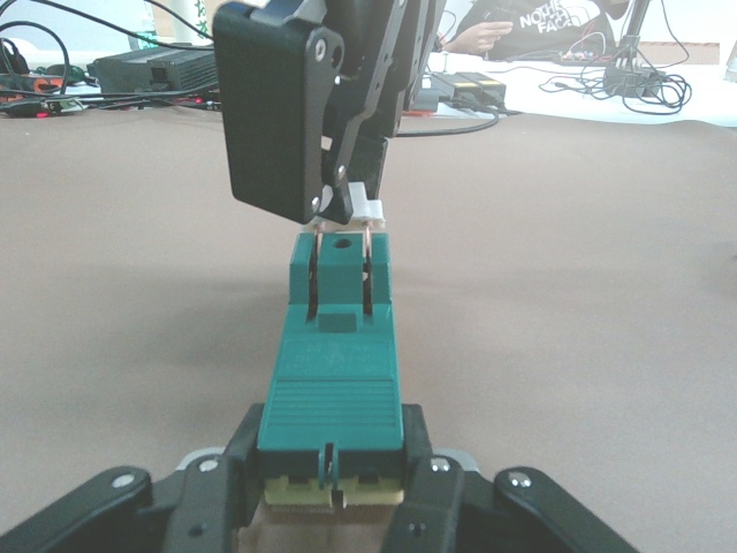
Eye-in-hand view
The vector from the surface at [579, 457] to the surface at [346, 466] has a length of 88 millimetres.
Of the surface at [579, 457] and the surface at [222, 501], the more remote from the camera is the surface at [579, 457].
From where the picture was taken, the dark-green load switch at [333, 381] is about 147 millimetres away.
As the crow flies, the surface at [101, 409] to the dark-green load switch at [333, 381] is 100 millimetres.
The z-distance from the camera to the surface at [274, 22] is 126 millimetres.
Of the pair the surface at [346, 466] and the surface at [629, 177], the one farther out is the surface at [629, 177].
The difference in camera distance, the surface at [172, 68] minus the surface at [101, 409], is 437 millimetres.
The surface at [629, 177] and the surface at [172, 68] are 587 millimetres apart.
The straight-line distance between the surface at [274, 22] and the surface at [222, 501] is 125 millimetres.
